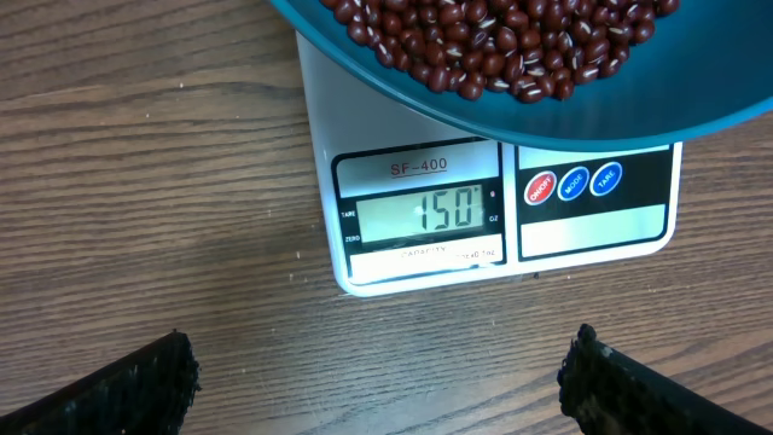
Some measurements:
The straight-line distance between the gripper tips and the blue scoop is 10.4 cm.
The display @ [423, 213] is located 7.8 cm from the end effector's fingertips.
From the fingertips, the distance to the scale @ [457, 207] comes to 8.3 cm.
